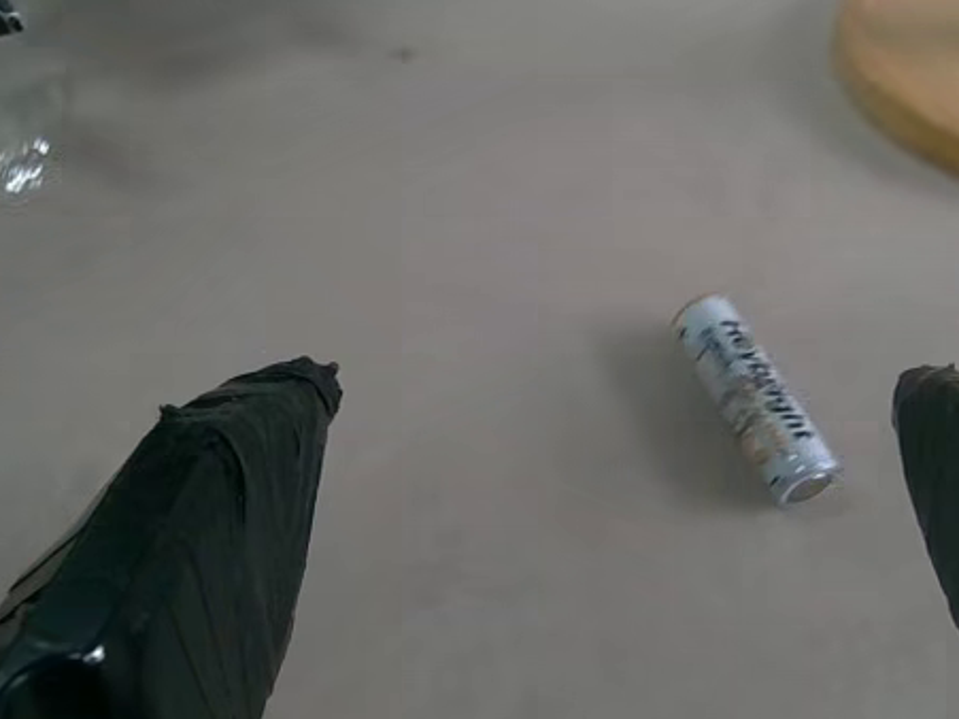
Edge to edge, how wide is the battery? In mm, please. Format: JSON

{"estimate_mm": 14}

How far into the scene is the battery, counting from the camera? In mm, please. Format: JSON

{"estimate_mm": 165}

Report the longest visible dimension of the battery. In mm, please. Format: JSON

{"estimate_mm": 49}

